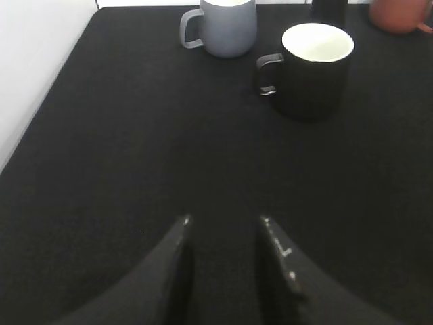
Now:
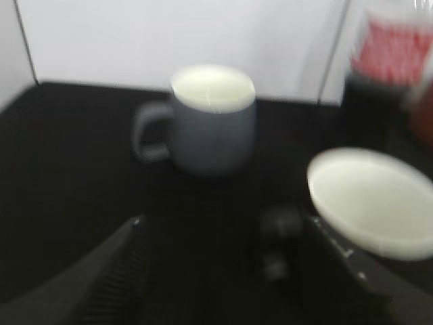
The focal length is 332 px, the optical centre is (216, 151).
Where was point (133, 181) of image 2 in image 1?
[182, 59]
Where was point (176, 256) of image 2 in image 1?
[215, 90]
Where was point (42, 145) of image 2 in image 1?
[121, 45]
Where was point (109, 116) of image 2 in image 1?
[156, 24]
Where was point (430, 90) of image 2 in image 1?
out of view
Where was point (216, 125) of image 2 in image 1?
[230, 16]
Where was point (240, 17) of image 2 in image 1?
out of view
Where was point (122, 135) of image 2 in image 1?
[168, 35]
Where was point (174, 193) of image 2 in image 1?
[208, 63]
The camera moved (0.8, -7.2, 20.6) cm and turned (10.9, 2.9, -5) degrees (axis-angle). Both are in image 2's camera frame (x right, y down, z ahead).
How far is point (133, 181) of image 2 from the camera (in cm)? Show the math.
Same point in image 1: (182, 59)
Lens distortion: small
With the camera's turn undone = (182, 59) rotated by (-10.9, -2.9, 5) degrees = (172, 121)
Disparity in y = 121 - 181 = -60 px
Pixels from centre = 121 - 151 = -30 px
Depth = (focal length * move down - pixels from centre * move ahead) / disparity = (332 * (-7.2) - (-30) * 20.6) / (-60) = (-2390.4 - (-618)) / (-60) = -1772.4 / (-60) = 29.5 cm
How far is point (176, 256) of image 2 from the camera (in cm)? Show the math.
Same point in image 1: (215, 90)
Lens distortion: small
With the camera's turn undone = (215, 90) rotated by (-10.9, -2.9, 5) degrees = (201, 153)
Disparity in y = 153 - 256 = -103 px
Pixels from centre = 153 - 151 = 2 px
Depth = (focal length * move down - pixels from centre * move ahead) / disparity = (332 * (-7.2) - 2 * 20.6) / (-103) = (-2390.4 - 41.2) / (-103) = -2431.6 / (-103) = 23.6 cm
